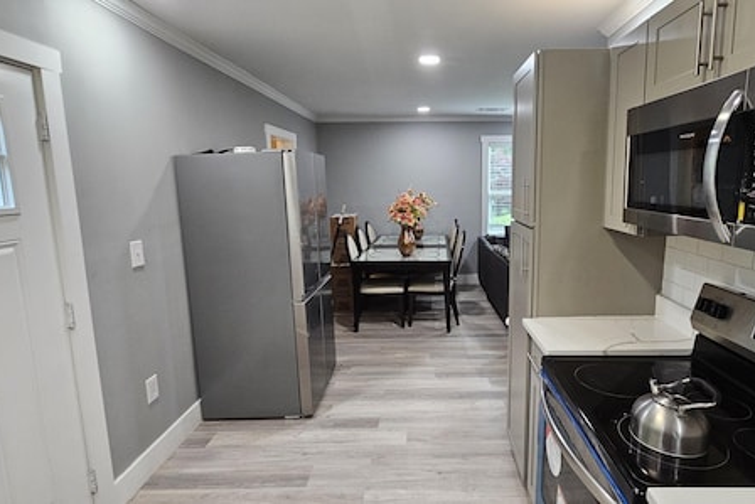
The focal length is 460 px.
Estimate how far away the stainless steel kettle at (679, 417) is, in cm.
108.1
